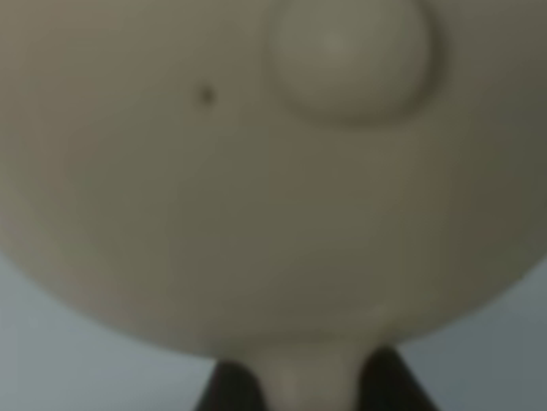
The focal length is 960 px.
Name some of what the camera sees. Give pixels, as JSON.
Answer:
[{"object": "lid", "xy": [351, 64]}]

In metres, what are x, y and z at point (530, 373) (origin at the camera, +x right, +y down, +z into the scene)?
(0.049, 0.032, 0.186)

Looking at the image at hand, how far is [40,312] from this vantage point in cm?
16.5

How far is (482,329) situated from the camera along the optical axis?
0.182 meters

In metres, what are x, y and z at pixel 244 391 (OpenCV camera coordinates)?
(-0.003, 0.020, 0.105)

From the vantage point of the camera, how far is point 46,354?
0.166 meters

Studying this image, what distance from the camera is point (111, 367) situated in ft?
0.556

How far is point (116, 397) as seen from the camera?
171 mm

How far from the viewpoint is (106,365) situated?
169 mm

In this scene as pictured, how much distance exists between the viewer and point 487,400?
186mm

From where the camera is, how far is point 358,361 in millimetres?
114
